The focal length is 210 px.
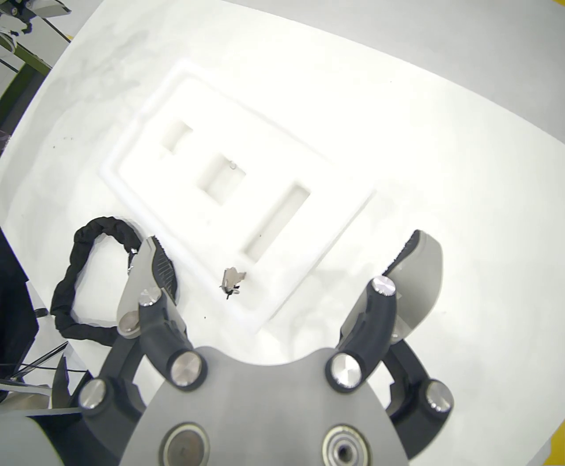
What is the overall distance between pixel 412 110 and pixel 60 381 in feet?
3.579

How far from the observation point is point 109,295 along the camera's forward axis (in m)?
0.304

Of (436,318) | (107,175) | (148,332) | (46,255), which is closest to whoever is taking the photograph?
(148,332)

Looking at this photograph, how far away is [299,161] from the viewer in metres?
0.229

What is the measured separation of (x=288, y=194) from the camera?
0.751 feet

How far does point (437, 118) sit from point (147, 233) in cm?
39.8

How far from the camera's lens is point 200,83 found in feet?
0.888

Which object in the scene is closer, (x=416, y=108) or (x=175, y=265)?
(x=416, y=108)

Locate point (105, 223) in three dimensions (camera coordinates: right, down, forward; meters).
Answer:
(-0.241, -0.002, 0.297)

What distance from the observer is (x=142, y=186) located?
0.874 ft

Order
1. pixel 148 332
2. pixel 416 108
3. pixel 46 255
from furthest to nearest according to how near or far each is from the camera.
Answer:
pixel 46 255 > pixel 416 108 > pixel 148 332

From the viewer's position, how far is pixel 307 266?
20.7 cm

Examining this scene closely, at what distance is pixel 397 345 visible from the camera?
0.085m

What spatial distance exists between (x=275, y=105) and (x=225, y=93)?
0.065 m

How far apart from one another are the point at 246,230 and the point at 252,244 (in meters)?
0.016

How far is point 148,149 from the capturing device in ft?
0.901

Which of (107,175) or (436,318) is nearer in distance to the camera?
(436,318)

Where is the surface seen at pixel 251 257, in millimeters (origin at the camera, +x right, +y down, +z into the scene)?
(-25, 35, 228)

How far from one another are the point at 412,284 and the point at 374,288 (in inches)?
0.68

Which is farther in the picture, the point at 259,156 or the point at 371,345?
the point at 259,156

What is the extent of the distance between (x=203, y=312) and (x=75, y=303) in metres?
0.231

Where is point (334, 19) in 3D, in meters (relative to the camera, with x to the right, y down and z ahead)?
(0.317, -1.060, 1.006)

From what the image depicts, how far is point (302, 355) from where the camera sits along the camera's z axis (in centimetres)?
23.3
